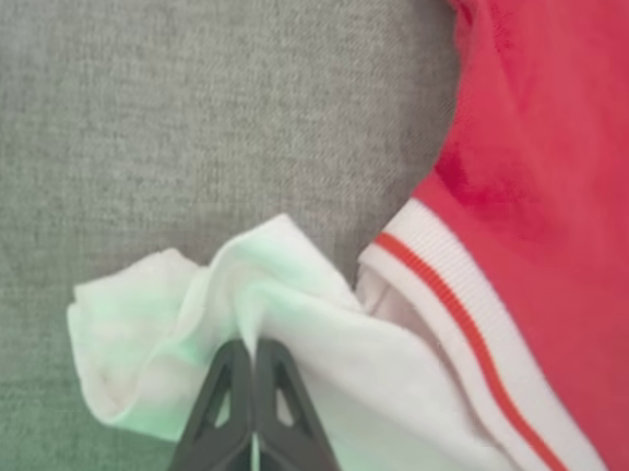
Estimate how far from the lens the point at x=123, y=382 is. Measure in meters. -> 0.098 metres
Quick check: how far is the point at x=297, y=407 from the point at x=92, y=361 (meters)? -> 0.042 metres
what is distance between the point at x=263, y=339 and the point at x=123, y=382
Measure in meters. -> 0.028 metres
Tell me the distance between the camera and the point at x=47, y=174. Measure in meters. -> 0.103 metres
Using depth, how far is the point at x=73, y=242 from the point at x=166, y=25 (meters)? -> 0.051 metres
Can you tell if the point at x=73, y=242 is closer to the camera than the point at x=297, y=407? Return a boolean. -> false
